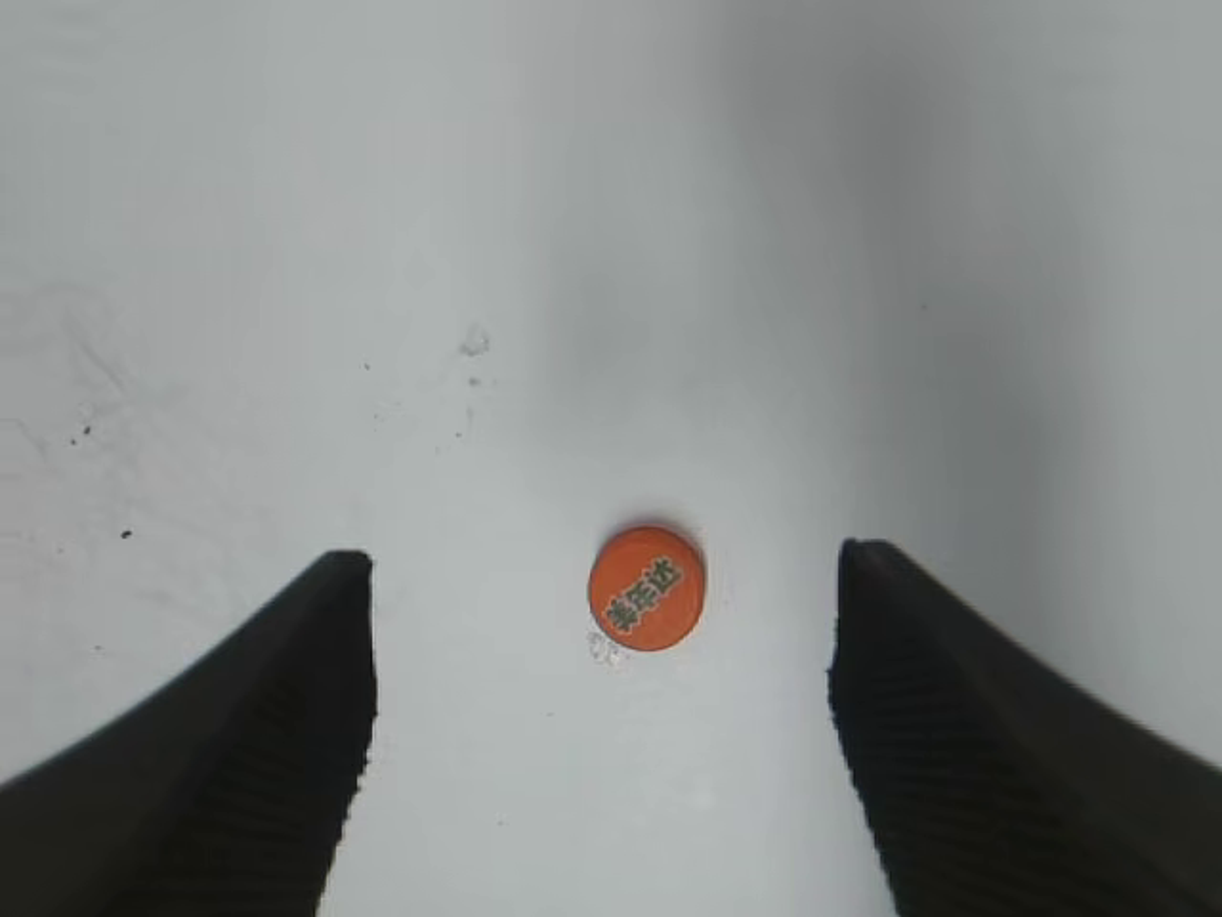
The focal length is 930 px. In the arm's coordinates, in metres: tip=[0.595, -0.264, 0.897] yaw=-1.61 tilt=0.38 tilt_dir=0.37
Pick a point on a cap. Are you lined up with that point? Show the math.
Cap: pixel (644, 587)
Where the gripper would land: (668, 488)
Error right in the picture ≈ -0.005 m
Error up in the picture ≈ -0.023 m
Picture right, in the arm's axes = (cos(yaw), sin(yaw)) = (cos(-1.61), sin(-1.61)) = (-0.039, -0.999)
Picture up, in the arm's axes = (-sin(yaw), cos(yaw)) = (0.999, -0.039)
Move = error right * picture right + error up * picture up = -0.005 * (-0.039, -0.999) + (-0.023) * (0.999, -0.039) = (-0.023, 0.006) m
New position = tip + move = (0.595, -0.264) + (-0.023, 0.006) = (0.572, -0.258) m
Distance to move = sqrt((-0.023)^2 + 0.006^2) = 0.024 m
Lined up (within 0.02 m)? 0.024 >= 0.02, so no
